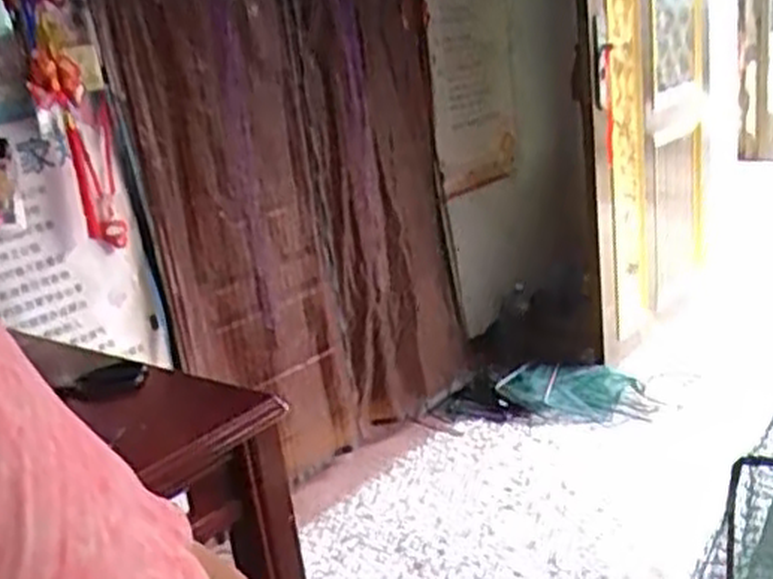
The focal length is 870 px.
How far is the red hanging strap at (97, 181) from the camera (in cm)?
170.0
